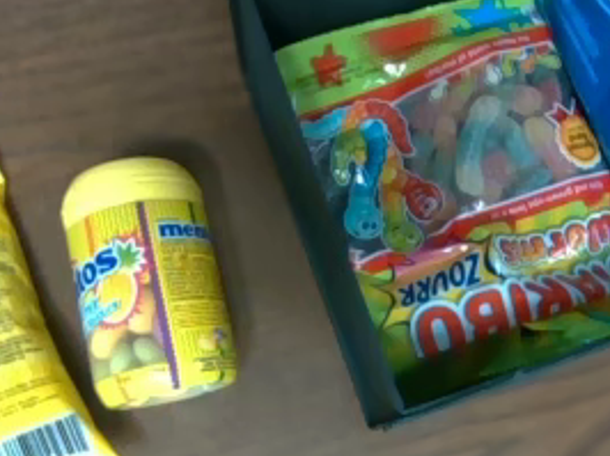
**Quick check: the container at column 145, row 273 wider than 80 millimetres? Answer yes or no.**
no

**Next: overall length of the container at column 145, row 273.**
Estimated 93 millimetres.

